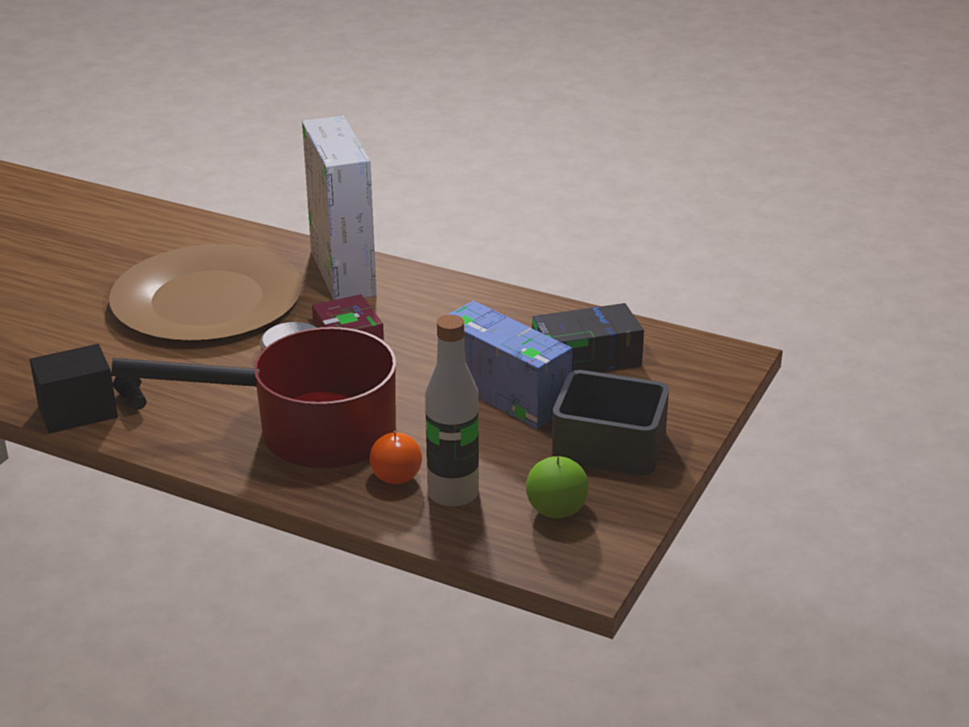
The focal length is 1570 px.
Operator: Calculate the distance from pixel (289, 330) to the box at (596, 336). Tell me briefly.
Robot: Around 0.40 m.
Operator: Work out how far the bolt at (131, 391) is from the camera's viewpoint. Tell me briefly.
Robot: Maybe 1.97 m.
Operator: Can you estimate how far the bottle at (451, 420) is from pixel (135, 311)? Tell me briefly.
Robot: Just about 0.62 m.
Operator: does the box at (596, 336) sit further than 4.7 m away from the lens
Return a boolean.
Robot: False
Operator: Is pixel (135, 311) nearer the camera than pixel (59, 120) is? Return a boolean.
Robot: True
